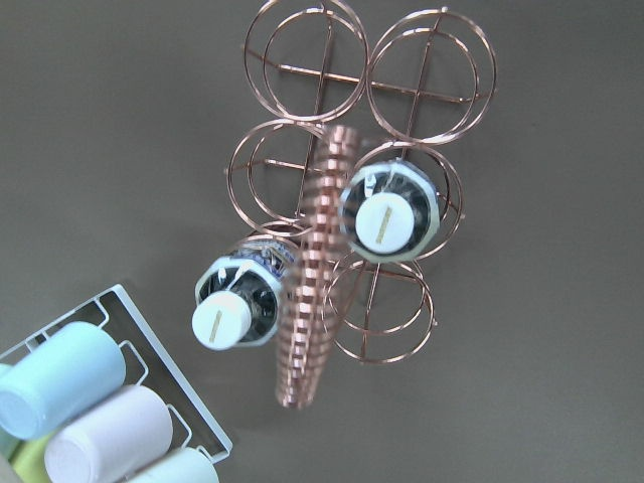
What depth would a depth sensor at the camera report for pixel (475, 173), in millimetres?
Answer: 398 millimetres
how far away is pixel (612, 171) from the camera in this shot
(Unit: millimetres)
Answer: 385 millimetres
Looking at this photo, what's the depth of pixel (66, 170), in millimetres?
Answer: 450 millimetres
Is pixel (510, 464) in excess of 1100 millimetres from the lens? (yes/no)
Answer: no
Q: distance between pixel (612, 171) and pixel (527, 36), in millimetres?
Answer: 131 millimetres
